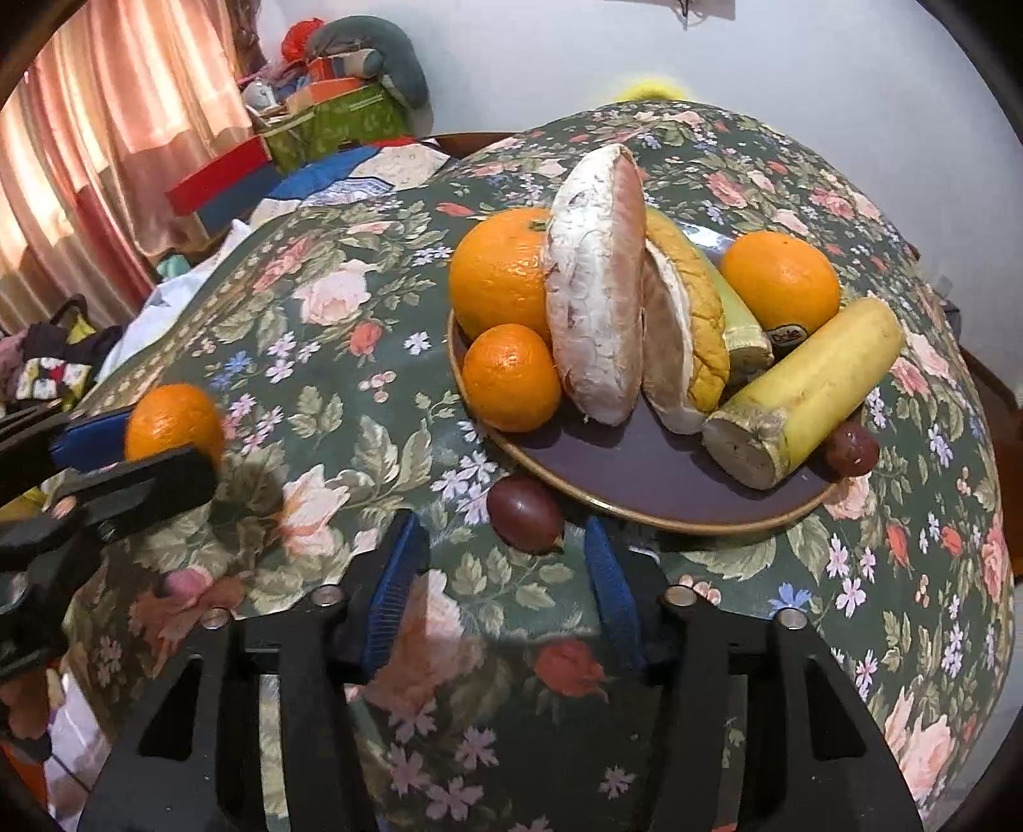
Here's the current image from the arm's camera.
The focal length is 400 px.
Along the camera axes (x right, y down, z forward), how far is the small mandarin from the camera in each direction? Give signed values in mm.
(3, -13, 112)
